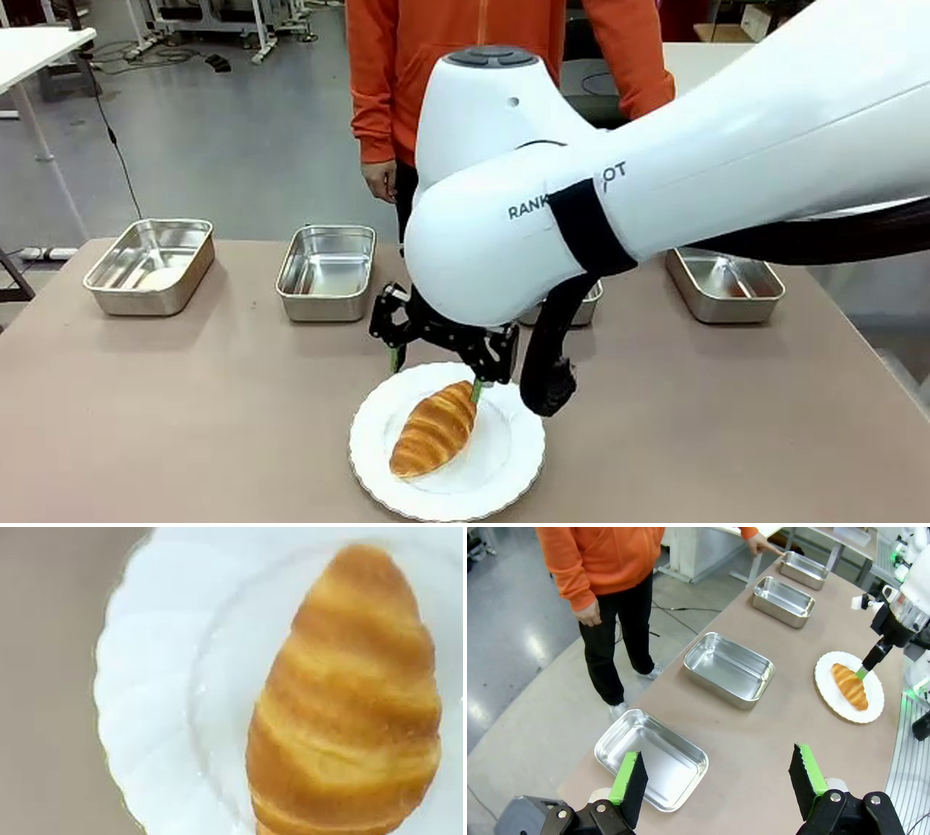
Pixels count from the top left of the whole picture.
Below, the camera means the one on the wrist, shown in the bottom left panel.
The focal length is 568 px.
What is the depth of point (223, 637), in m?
0.211
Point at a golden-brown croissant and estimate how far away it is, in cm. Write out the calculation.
Pixel: (347, 719)
Edge pixels: (251, 721), (440, 721)
Size in the image = 440 − 251 = 189 px
Physical size ≈ 6.4 cm
Distance = focal length × physical size / size in the image = 568 × 6.4 / 189 = 19.2 cm
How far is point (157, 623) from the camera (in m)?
0.209
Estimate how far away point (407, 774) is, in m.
0.186
